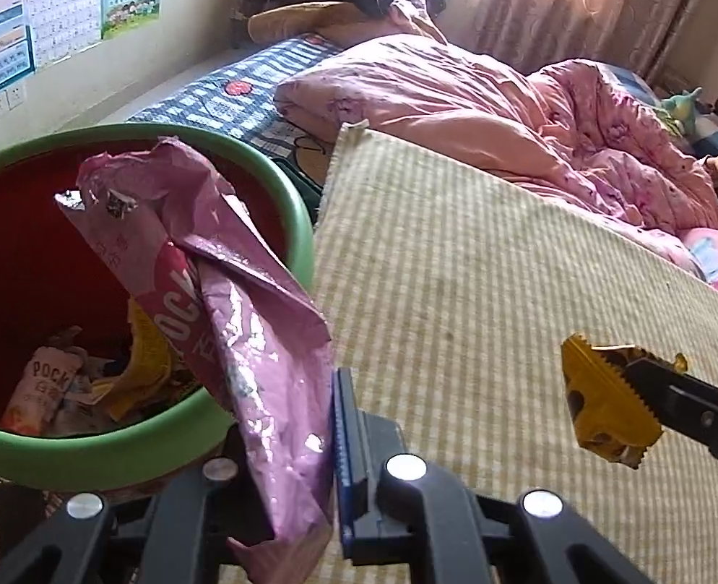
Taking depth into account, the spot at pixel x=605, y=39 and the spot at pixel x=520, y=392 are 2858 mm apart.
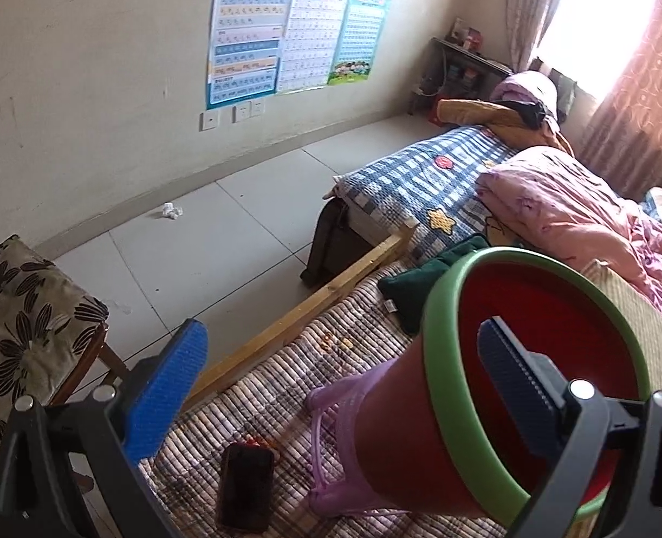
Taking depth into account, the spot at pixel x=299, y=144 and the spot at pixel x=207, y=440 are 1720 mm apart.
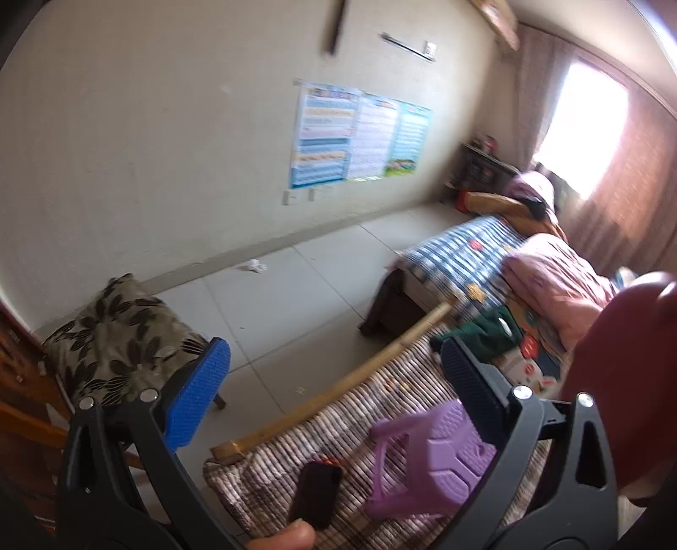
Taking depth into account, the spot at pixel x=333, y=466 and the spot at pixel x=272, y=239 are 1283 mm apart.
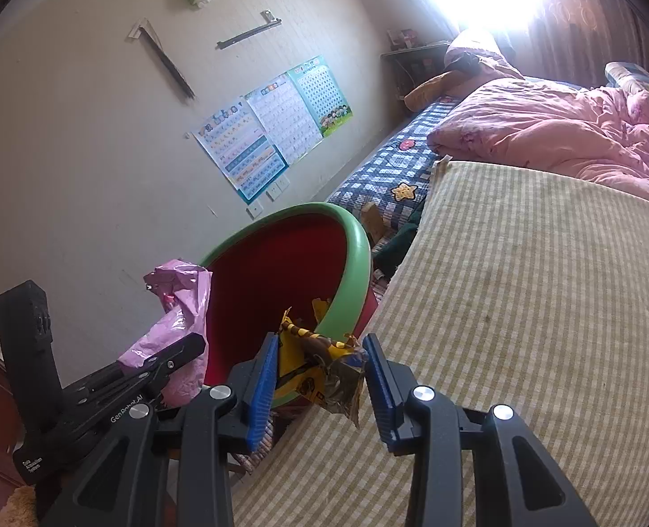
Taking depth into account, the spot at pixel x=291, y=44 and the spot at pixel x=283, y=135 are 729 mm apart.
